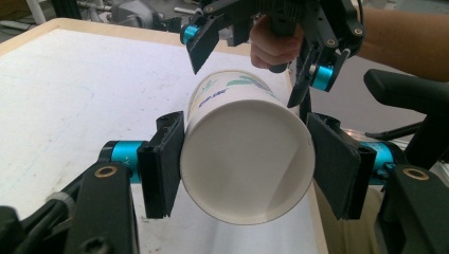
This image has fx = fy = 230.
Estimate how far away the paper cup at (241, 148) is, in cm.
8.9
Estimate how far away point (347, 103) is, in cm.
149.2
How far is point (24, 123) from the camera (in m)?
0.285
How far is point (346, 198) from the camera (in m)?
0.077
